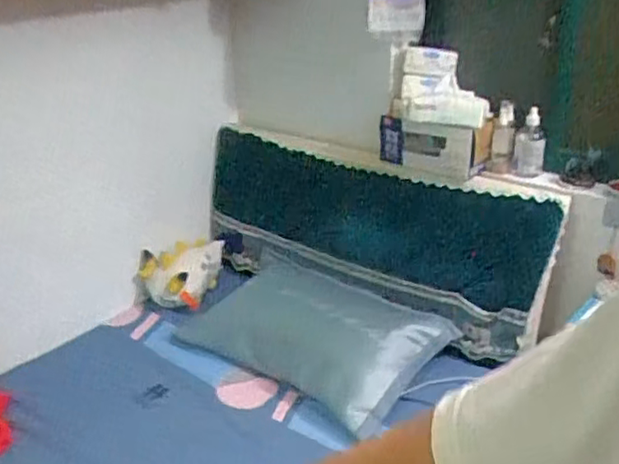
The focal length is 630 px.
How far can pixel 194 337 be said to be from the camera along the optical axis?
205.6cm

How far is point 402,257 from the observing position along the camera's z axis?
1.853 metres

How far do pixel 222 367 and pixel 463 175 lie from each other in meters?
0.944

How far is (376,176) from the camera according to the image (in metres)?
1.780

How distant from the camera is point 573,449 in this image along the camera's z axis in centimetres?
28.8

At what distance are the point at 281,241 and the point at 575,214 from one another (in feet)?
3.240

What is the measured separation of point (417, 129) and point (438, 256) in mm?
373

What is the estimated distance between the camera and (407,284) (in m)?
1.889

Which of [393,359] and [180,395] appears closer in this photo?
[393,359]

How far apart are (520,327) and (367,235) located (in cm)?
50.1

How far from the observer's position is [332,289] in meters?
2.030

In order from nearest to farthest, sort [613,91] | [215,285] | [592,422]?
[592,422] → [613,91] → [215,285]

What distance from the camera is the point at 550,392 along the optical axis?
30.0 cm

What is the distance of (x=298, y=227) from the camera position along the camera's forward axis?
2.095 metres

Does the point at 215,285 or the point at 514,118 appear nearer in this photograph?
the point at 514,118

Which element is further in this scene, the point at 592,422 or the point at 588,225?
the point at 588,225

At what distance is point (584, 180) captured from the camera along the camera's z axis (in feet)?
5.317

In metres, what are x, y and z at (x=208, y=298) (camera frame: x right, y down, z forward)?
(-0.348, 0.229, 2.178)

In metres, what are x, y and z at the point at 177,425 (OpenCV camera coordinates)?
(-0.393, 0.577, 1.878)

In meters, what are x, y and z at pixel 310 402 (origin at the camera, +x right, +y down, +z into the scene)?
(0.003, 0.457, 1.686)

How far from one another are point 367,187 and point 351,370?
51.3 cm

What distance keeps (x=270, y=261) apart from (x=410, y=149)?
0.695 metres

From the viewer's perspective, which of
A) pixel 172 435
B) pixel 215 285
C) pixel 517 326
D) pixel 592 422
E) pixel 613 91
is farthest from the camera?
pixel 215 285
